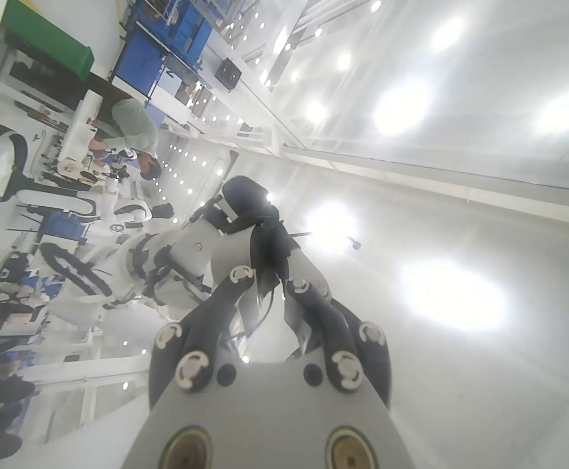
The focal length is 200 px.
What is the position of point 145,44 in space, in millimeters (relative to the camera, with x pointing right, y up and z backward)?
(-3363, 4587, -4621)

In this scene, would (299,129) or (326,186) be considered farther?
(299,129)

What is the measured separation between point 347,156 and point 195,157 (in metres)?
5.680

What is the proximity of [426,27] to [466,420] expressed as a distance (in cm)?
679.2

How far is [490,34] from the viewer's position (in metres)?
3.380

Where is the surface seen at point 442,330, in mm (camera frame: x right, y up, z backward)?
(2530, -1538, -3383)

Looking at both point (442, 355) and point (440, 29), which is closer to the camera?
point (442, 355)

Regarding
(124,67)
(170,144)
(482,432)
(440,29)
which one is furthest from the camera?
(170,144)

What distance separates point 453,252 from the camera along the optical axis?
3450 millimetres

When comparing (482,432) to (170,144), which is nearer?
(482,432)

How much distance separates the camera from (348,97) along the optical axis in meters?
4.930

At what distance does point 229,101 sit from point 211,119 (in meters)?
1.649

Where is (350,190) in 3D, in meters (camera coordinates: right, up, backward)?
(1.498, 1.014, -4.688)

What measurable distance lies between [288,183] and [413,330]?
437.1cm

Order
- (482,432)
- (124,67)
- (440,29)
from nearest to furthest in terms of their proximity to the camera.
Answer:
1. (482,432)
2. (440,29)
3. (124,67)

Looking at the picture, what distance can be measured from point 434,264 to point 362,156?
2.622 m

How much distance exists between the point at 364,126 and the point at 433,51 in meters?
1.579

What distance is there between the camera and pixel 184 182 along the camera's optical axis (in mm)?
7349

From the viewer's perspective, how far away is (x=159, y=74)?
16.599 feet

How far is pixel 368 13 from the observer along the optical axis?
4.829m

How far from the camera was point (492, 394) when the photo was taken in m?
2.985

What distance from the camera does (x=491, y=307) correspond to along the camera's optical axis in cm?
308.8

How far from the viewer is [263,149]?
20.054 feet
